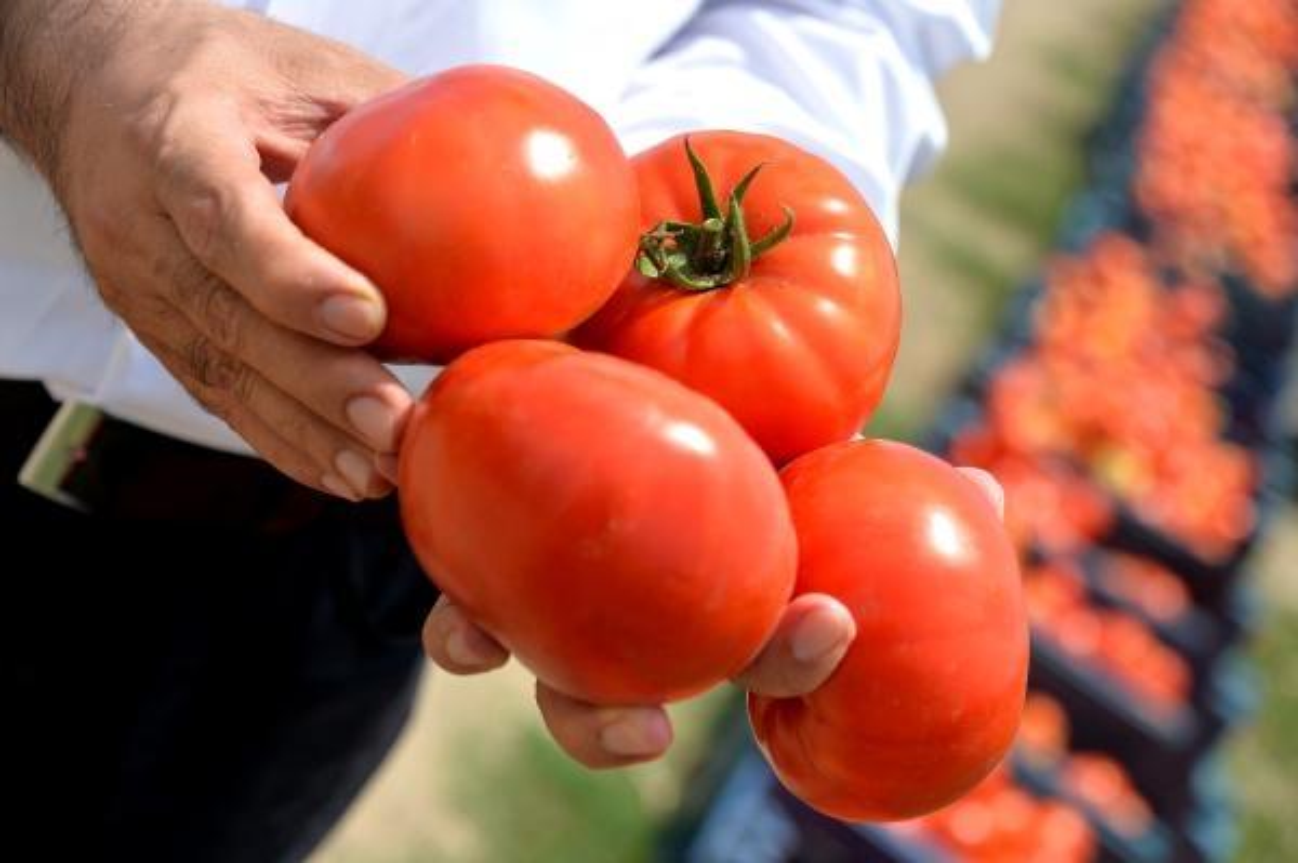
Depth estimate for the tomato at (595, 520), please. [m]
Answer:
0.439 meters
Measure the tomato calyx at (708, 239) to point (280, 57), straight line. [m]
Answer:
0.117 meters
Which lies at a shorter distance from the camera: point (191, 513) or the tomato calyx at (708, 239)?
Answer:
The tomato calyx at (708, 239)
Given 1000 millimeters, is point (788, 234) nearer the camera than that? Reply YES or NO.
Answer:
YES
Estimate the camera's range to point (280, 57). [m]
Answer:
0.522 meters
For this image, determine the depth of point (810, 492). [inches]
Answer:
19.1 inches
